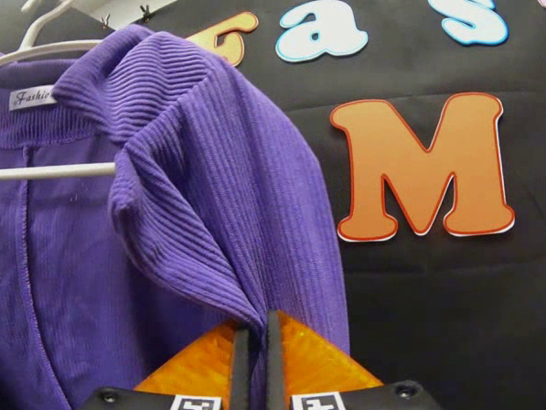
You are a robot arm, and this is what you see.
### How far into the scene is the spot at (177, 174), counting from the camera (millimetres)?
About 134 mm

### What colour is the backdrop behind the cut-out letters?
Black

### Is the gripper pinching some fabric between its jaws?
Yes, it is.

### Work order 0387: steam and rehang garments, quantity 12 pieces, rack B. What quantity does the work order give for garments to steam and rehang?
12 pieces

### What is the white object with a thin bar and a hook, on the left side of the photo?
Hanger

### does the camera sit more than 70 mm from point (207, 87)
Yes

